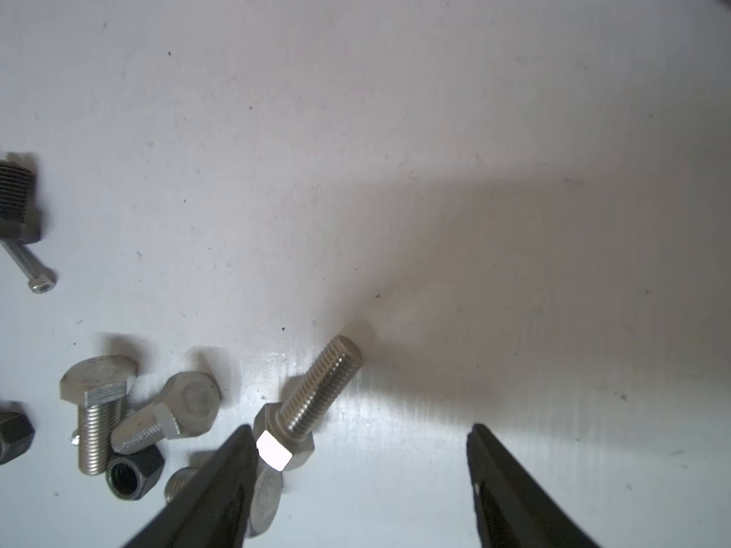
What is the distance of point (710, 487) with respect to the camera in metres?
0.115

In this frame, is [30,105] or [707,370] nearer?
[707,370]

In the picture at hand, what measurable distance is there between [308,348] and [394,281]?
4.6 cm

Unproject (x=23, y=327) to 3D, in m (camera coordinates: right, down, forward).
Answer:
(-0.174, 0.025, 0.155)

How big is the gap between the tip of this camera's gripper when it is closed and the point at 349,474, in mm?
53

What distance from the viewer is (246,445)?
0.279ft

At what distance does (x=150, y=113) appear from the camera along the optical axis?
13.2 cm

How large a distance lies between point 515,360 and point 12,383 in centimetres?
24.7

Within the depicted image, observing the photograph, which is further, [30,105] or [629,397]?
[30,105]

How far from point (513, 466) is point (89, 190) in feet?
0.638

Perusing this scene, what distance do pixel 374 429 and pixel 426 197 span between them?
93 mm

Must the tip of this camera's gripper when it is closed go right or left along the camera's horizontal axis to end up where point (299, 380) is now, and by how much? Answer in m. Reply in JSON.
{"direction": "left", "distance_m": 0.027}

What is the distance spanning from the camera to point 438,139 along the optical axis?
0.117 m

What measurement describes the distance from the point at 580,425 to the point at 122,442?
191 millimetres

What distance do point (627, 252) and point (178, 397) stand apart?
179mm

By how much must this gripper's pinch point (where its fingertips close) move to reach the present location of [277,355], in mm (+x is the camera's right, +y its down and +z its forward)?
(-36, -15, 40)

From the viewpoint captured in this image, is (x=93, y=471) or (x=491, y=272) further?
(x=93, y=471)

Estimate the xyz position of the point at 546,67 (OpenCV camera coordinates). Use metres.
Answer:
(0.065, -0.070, 0.109)

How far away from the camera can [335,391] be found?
0.396 feet

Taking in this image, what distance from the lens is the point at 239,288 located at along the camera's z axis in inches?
5.28

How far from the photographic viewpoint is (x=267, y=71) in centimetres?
12.3

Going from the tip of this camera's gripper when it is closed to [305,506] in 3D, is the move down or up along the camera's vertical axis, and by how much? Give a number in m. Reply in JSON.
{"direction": "down", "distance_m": 0.050}

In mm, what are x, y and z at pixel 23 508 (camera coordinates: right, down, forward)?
(-185, 119, 168)

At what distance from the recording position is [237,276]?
0.134 metres

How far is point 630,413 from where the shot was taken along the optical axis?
0.117 m
